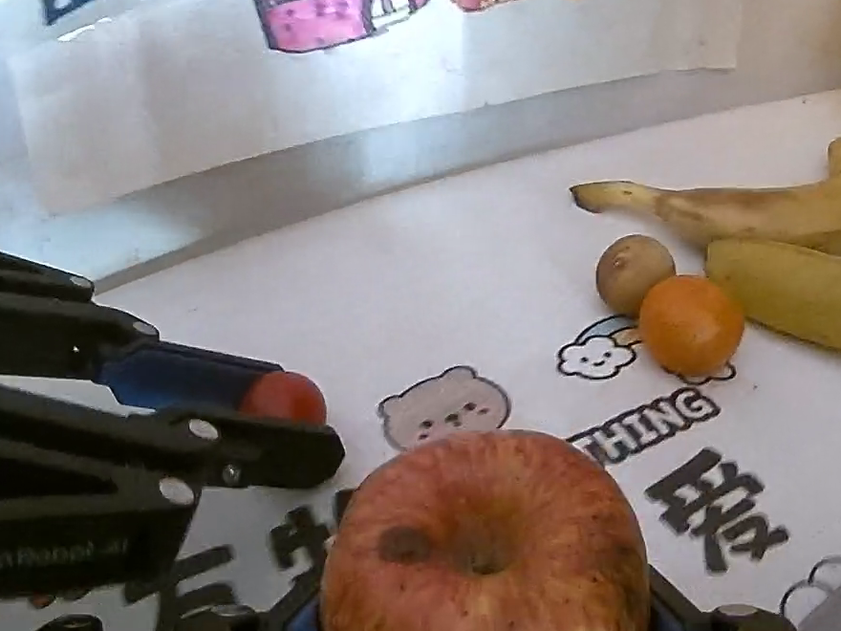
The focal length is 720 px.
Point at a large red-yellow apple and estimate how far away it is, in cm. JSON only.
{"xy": [485, 600], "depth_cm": 9.9}
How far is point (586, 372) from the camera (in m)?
0.228
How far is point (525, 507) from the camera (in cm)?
11.3
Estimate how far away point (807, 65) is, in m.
0.396
